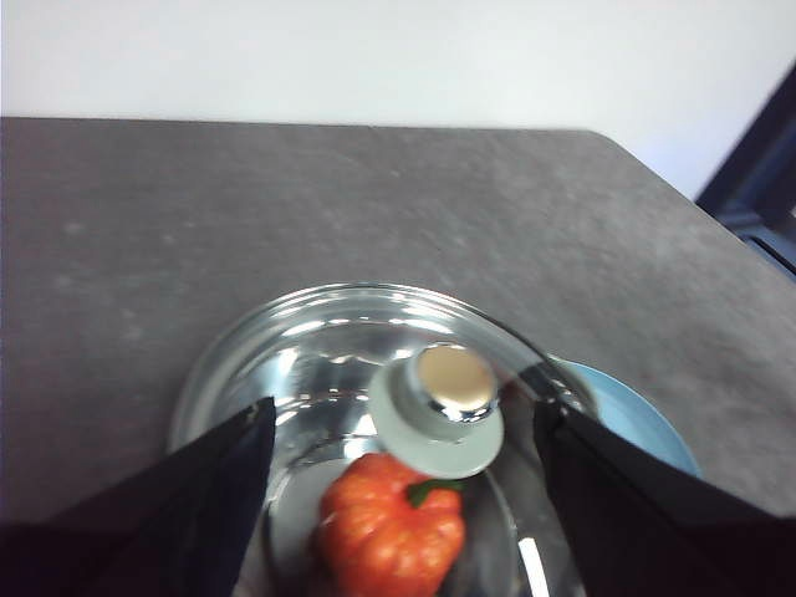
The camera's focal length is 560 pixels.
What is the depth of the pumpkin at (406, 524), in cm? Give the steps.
Real size ≈ 7.6 cm
Edge pixels: (321, 524), (465, 524)
Size in pixels = 465 − 321 = 144 px
Distance = focal length × real size / size in pixels = 560 × 7.6 / 144 = 29.6 cm
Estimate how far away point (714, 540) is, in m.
0.069
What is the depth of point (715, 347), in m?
0.704
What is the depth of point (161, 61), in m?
0.664
